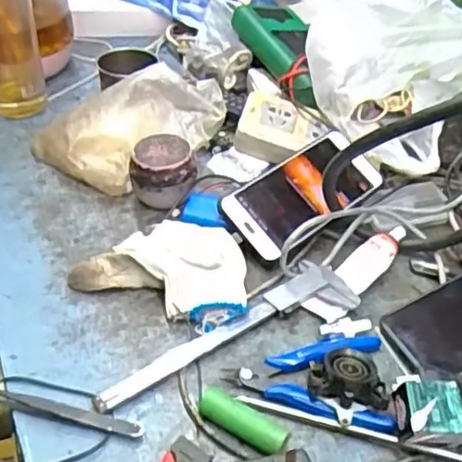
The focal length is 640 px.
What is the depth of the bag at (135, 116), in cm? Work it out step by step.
Endpoints: (63, 172), (214, 80)
Physical span ≈ 18.5 cm
Apparent span = sqrt((214 - 63)^2 + (172 - 80)^2) = 177 px
Depth = focal length * physical span / apparent span = 640 * 18.5 / 177 = 66.9 cm
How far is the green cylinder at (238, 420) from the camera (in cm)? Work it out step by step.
Endpoints: (201, 395), (285, 447)
Physical span ≈ 6.7 cm
Apparent span = sqrt((285 - 201)^2 + (447 - 395)^2) = 99 px
Depth = focal length * physical span / apparent span = 640 * 6.7 / 99 = 43.3 cm
